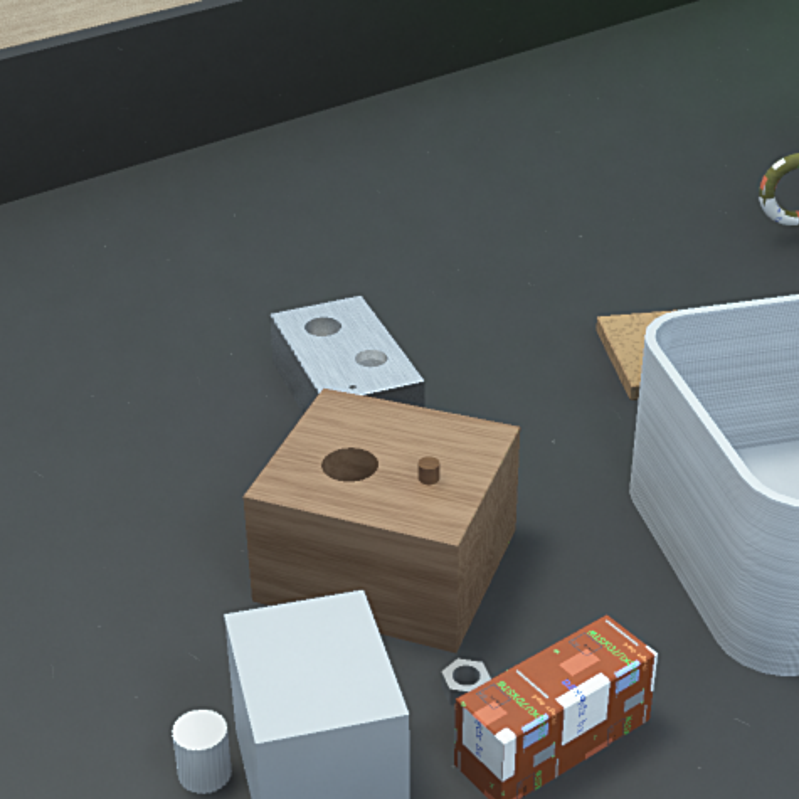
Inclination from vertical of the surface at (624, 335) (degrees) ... 90 deg
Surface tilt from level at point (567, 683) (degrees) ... 0 deg
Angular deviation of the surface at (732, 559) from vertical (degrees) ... 0 deg
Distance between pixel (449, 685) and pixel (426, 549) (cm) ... 6 cm
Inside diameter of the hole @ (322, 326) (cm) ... 2 cm
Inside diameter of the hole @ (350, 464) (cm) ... 3 cm
